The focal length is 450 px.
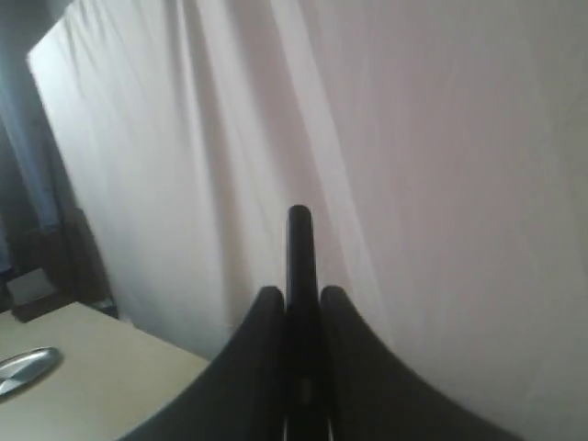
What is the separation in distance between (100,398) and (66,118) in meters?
1.07

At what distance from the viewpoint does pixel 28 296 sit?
2.45 meters

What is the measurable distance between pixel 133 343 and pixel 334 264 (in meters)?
0.77

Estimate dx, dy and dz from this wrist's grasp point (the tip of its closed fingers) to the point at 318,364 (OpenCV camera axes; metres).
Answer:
(0.004, 0.002, -0.020)

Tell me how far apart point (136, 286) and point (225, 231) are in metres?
0.77

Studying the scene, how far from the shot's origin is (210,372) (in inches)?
3.14

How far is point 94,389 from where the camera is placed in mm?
1040

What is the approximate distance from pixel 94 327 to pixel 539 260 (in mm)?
1365

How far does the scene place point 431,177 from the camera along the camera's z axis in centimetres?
55.6

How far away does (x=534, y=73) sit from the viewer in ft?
1.44

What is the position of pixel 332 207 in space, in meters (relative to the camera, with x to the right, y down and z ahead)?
(0.061, 0.010, 0.707)

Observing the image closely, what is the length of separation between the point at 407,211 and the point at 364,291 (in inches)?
6.79

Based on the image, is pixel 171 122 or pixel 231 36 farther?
pixel 171 122

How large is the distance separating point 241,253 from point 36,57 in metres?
1.34

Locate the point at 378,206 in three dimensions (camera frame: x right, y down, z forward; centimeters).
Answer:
(11.9, 0.8, 63.5)

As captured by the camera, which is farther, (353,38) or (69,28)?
(69,28)

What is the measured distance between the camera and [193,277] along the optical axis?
119.1 cm

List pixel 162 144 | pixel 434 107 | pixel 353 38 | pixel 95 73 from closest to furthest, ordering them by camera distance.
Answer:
pixel 434 107 → pixel 353 38 → pixel 162 144 → pixel 95 73

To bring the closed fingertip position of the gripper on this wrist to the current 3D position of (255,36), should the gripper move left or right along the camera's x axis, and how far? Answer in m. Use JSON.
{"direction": "left", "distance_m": 0.061}

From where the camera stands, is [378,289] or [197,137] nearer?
[378,289]

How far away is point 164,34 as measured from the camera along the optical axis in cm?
94.9

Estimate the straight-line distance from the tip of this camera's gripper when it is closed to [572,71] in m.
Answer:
0.41

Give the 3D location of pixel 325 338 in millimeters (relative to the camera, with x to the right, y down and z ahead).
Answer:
(7, 29, 96)

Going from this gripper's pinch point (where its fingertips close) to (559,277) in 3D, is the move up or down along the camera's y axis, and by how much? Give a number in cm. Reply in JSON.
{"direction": "down", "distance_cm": 4.7}

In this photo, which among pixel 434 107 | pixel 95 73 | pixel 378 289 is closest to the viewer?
pixel 434 107

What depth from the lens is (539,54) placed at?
429mm

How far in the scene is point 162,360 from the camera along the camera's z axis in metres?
1.09
